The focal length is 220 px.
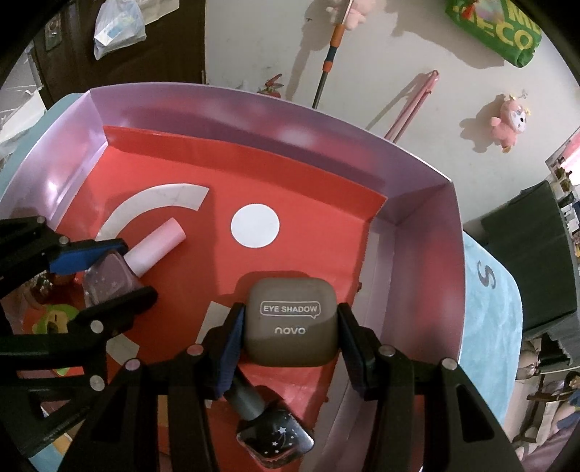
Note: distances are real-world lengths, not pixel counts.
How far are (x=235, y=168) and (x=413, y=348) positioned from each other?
0.163 metres

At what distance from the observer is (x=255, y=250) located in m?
0.141

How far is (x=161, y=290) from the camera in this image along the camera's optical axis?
12.3 cm

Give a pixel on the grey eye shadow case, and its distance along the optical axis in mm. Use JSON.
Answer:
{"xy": [291, 321], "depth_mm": 105}

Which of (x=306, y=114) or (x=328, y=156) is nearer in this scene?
(x=306, y=114)

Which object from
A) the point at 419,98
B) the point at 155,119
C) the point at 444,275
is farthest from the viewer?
the point at 419,98

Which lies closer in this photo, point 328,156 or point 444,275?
point 444,275

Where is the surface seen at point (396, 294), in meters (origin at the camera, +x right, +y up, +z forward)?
(0.072, -0.029, 0.137)

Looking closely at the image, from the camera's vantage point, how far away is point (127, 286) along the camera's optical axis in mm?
99

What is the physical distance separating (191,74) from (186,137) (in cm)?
117.7

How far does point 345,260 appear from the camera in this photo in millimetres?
146

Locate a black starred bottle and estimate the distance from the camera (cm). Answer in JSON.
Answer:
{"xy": [276, 438], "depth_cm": 8.5}

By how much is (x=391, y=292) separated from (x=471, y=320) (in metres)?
0.110

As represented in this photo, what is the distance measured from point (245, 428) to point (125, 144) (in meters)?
0.235

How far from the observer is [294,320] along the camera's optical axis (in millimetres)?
106

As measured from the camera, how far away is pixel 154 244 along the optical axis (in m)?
0.118

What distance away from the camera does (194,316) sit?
12.2 centimetres

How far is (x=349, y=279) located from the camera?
0.467 feet

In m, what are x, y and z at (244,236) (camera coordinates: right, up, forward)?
(-0.030, 0.010, 0.143)
